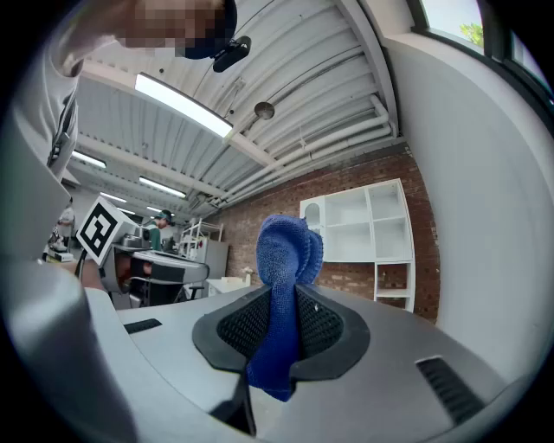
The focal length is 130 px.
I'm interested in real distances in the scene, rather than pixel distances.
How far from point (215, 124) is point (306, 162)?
116.9cm

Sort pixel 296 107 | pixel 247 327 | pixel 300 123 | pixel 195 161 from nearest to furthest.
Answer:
pixel 247 327
pixel 296 107
pixel 300 123
pixel 195 161

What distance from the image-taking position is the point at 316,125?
1.470 m

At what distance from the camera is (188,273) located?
0.491ft

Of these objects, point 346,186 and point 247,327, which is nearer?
point 247,327

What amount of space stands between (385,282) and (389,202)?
73.7cm

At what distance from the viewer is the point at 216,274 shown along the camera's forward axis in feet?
7.966

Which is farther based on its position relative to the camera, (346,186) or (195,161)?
(195,161)

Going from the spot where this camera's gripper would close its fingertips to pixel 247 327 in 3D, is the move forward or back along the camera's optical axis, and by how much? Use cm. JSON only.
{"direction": "back", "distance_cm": 3.6}

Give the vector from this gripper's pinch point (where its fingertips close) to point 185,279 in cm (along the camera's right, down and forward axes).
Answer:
(-13.0, 3.0, 4.0)

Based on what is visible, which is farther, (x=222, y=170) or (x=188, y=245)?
(x=188, y=245)

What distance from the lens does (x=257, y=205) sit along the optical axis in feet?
8.387

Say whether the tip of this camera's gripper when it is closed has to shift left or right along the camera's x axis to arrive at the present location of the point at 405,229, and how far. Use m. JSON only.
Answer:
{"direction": "right", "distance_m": 0.932}

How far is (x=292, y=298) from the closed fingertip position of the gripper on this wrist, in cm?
2.0

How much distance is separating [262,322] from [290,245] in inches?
2.73

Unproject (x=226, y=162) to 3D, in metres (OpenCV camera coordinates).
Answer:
(-1.119, -1.113, 2.281)

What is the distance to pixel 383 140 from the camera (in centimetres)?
109.6

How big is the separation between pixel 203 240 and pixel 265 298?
294.9 centimetres

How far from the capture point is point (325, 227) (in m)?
1.166

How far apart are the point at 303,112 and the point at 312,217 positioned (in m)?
1.290

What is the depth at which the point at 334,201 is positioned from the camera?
1.303 meters

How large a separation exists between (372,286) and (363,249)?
0.370 metres

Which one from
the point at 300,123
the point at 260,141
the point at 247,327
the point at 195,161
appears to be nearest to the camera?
the point at 247,327

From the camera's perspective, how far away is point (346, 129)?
43.30 inches

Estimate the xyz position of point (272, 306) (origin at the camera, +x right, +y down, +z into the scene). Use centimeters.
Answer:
(-1.0, 7.2, 9.6)

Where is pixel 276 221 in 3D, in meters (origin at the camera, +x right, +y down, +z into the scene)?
(-0.008, 0.002, 0.128)

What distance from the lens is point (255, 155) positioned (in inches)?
70.88
